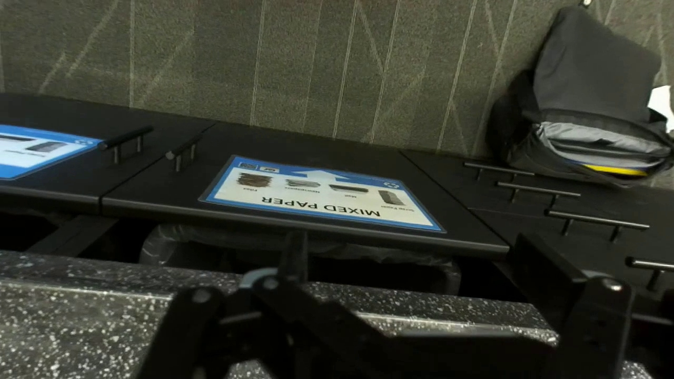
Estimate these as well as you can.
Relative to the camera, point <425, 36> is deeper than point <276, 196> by 526 millimeters.
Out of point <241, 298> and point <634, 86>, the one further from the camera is point <634, 86>.
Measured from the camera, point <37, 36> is 932 millimeters away.
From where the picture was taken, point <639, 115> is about 1010 millimeters away.
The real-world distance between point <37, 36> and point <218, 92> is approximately 434 millimeters.
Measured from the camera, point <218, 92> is 1003 millimeters away.
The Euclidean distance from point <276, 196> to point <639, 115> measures 1031 millimeters.
